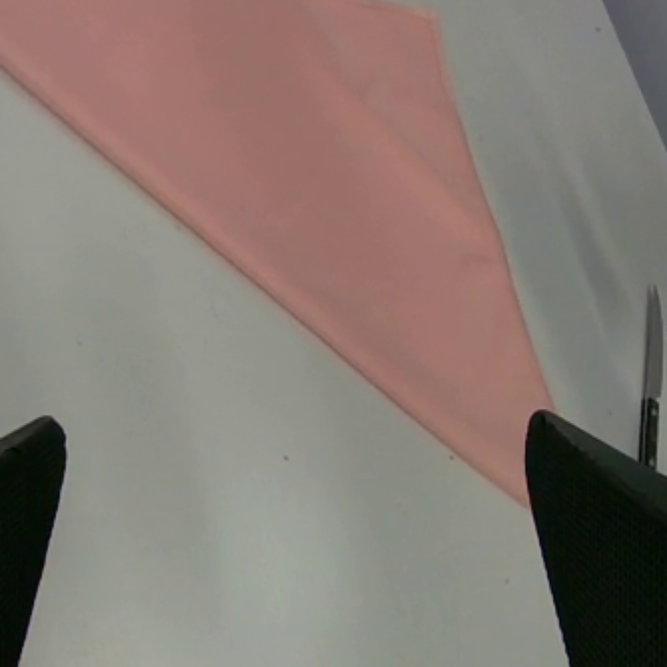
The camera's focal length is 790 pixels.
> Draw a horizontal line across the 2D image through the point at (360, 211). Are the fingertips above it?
No.
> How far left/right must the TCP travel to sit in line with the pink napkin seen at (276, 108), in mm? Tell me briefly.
Probably 10 mm left.
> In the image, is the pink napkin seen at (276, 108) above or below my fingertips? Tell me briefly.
In the image, the pink napkin seen at (276, 108) is above the fingertips.
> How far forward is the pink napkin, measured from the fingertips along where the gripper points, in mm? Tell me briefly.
About 383 mm along the axis.
